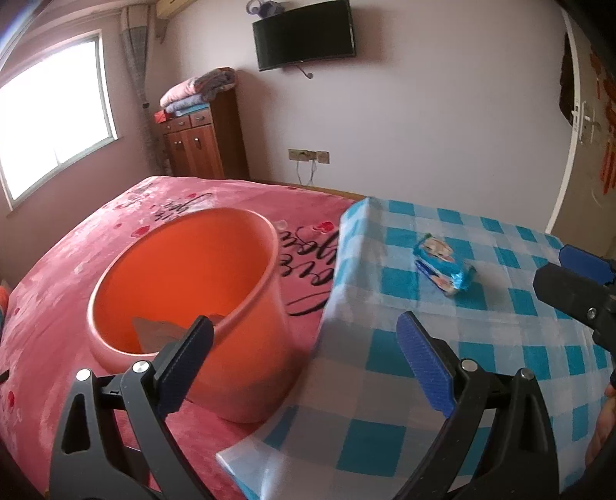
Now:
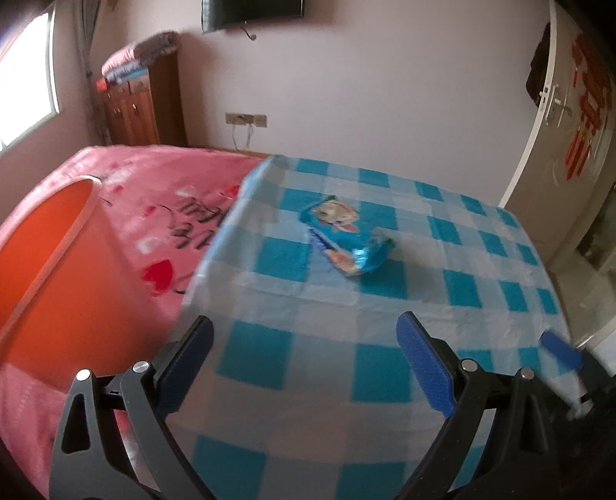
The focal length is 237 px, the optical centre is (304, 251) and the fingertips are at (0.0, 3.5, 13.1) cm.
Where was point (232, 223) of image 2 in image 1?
[354, 256]
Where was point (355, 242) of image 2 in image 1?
[453, 269]
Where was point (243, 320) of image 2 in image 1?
[381, 329]
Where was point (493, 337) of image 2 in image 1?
[546, 338]
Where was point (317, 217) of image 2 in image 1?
[425, 251]
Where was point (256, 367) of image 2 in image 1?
[395, 361]
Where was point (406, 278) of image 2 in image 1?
[484, 295]
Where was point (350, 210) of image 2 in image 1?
[445, 245]
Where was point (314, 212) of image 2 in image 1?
[422, 247]
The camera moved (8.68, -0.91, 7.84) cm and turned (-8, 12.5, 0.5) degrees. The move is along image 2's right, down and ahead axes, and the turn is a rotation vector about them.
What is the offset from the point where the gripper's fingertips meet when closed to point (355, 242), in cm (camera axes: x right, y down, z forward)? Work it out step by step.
Match in image 1: (453, 269)
Lens distortion: too large to triangulate
Depth: about 23.1 cm
Right of the camera = (x - centre x) * depth / focal length = (355 - 304) * 23.1 / 237 = 5.0 cm
Down from the camera = (y - centre y) * depth / focal length = (242 - 251) * 23.1 / 237 = -0.9 cm
Offset = (right, down, depth) - fingertips = (5.0, -0.9, 23.1) - (0.0, 3.5, 13.1) = (5.0, -4.4, 10.0) cm
Between the fingers? no
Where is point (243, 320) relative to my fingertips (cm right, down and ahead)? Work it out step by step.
Match in image 1: (381, 329)
Lens distortion: too large to triangulate
Depth: about 20.4 cm
Right of the camera: about -5.5 cm
Down from the camera: about 6.3 cm
Offset = (right, down, depth) - fingertips = (-5.5, 6.3, 20.4) - (0.0, 3.5, 13.1) = (-5.5, 2.8, 7.3) cm
Between the fingers? no
